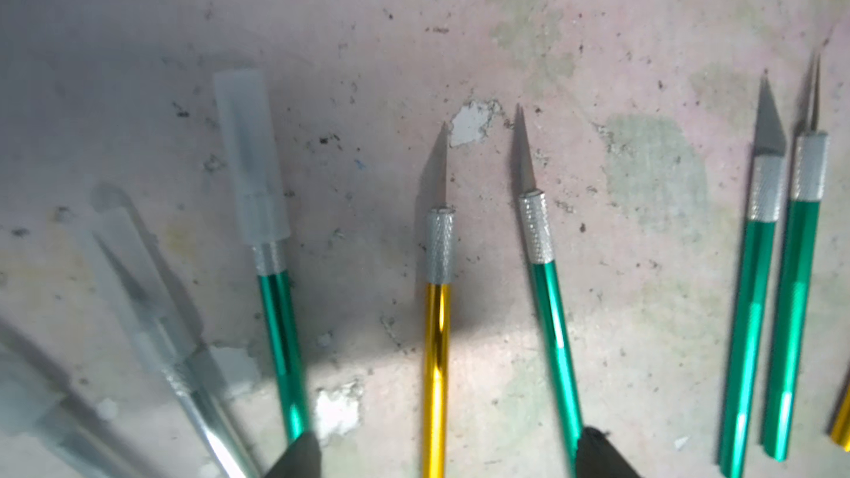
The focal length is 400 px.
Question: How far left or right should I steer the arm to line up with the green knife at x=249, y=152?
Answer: It's 0.048 metres left.

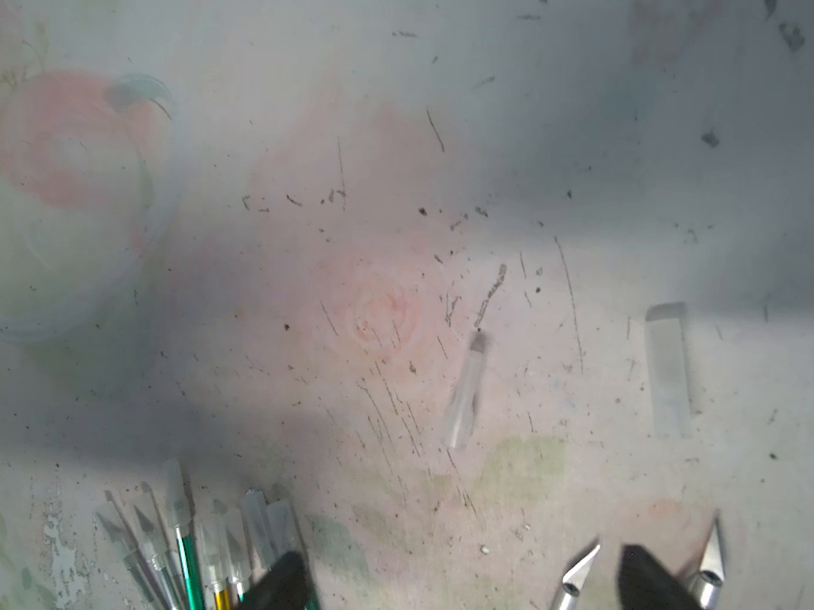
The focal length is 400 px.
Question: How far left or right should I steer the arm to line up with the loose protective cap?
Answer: It's 0.006 metres right.

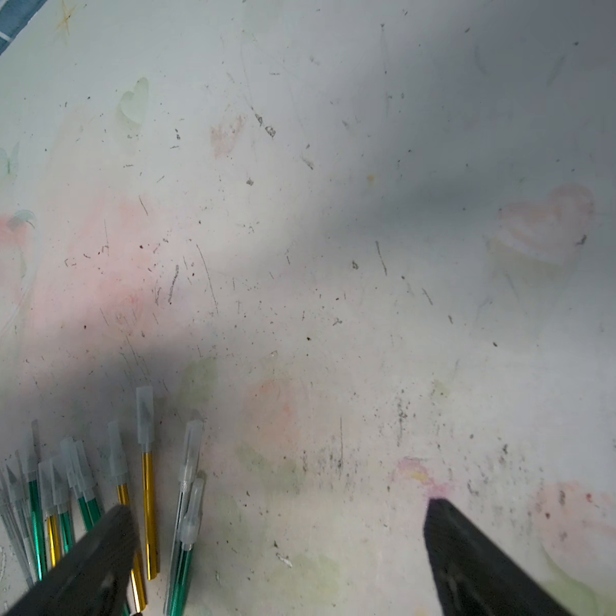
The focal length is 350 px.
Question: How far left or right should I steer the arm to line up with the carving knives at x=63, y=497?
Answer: It's 0.198 metres left.

